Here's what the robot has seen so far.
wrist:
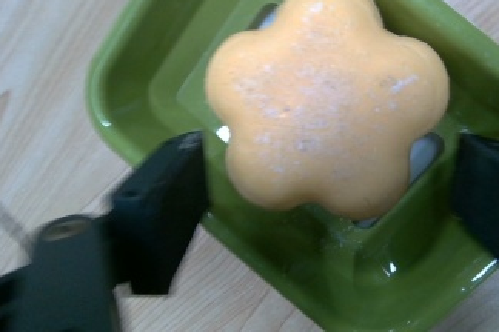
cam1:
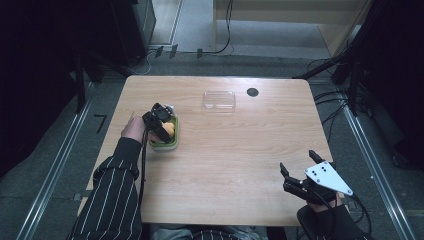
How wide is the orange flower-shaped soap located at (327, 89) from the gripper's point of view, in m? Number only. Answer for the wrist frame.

0.056

